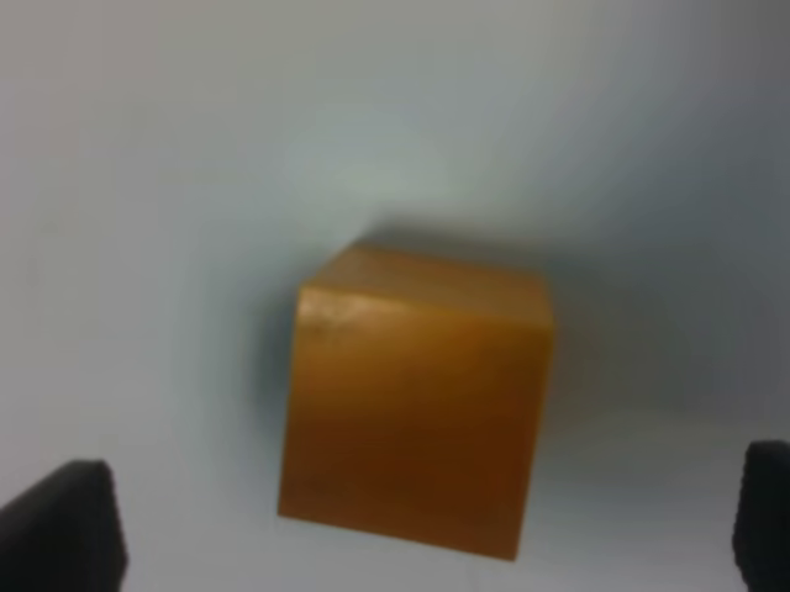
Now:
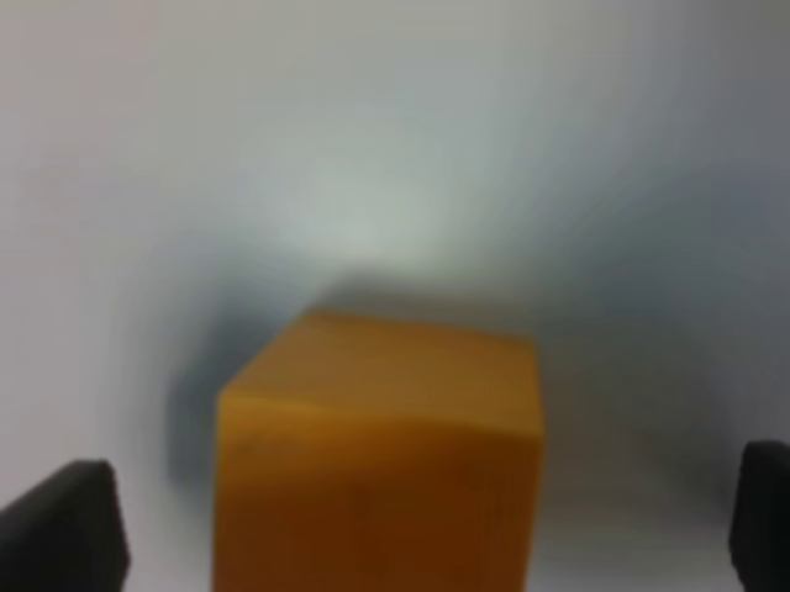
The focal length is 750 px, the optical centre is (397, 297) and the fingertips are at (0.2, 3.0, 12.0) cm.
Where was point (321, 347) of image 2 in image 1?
[367, 270]
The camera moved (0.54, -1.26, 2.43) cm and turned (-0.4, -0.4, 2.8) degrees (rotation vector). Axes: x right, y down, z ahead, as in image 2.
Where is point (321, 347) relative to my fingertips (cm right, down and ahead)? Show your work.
Same point in image 1: (367, 270)
Lens distortion: small
With the camera's turn undone = (367, 270) rotated by (0.4, 0.4, -2.8) degrees = (371, 266)
Disparity in y = 266 − 347 = -81 px
Pixels from centre = 266 − 297 = -31 px
Depth = (focal length × move down − pixels from centre × move ahead) / disparity = (750 × (-1.26) − (-31) × 2.43) / (-81) = (-945 − (-75.33)) / (-81) = -869.67 / (-81) = 10.7 cm
Right of the camera = (x − centre x) × depth / focal length = (321 − 397) × 10.7 / 750 = -1.1 cm
Down from the camera = (y − centre y) × depth / focal length = (347 − 297) × 10.7 / 750 = 0.7 cm
Offset = (right, down, depth) − fingertips = (-1.1, 0.7, 10.7) − (0.2, 3.0, 12.0) = (-1.3, -2.3, -1.3) cm
Would closing now pinch that exact spot? no
